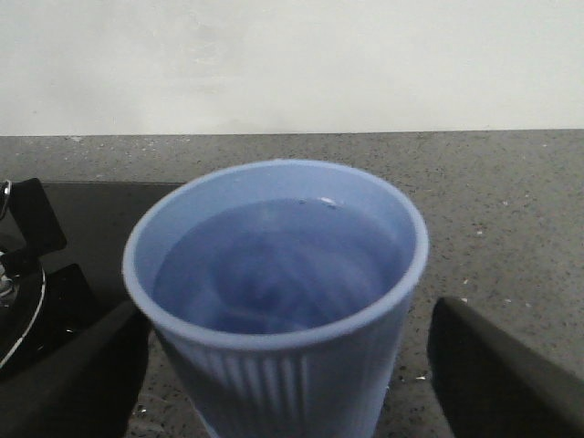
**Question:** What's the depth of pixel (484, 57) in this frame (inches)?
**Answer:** 15 inches.

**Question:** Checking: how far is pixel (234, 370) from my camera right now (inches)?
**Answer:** Roughly 4 inches from the viewpoint.

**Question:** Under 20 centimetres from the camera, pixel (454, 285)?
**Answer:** nope

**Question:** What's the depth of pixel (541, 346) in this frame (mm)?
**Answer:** Somewhere near 216 millimetres.

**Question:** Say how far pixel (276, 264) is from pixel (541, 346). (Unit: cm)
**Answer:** My estimate is 14 centimetres.

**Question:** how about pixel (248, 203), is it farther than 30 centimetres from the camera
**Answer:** nope

